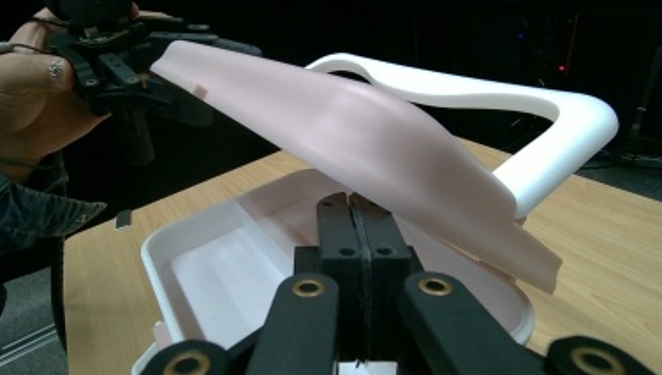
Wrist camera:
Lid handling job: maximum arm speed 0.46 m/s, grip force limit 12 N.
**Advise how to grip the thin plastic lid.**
Gently, by its edge

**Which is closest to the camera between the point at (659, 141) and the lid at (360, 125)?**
The lid at (360, 125) is closer to the camera.

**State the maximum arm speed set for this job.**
The maximum arm speed is 0.46 m/s.

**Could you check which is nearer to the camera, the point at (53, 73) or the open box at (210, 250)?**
That's the point at (53, 73).

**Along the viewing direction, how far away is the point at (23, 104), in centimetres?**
Depth: 25.8 cm.

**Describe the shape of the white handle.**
It is a curved, bent loop with rounded edges.

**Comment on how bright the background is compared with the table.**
The background is very dark, while the table is much better lit.

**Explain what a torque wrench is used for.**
A torque wrench is used to tighten a bolt or nut to a specific torque.

